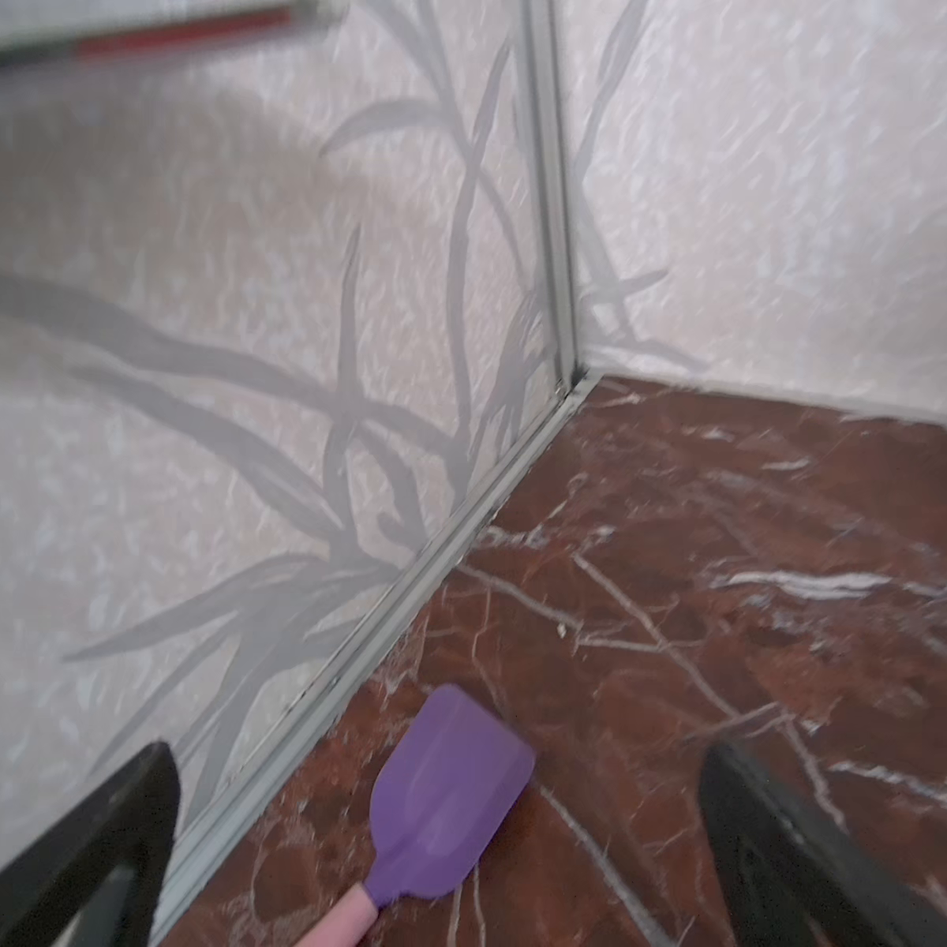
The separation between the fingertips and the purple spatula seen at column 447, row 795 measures 8.4 inches.
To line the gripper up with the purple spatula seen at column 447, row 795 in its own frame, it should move 0.3 inches right and 7.1 inches down.
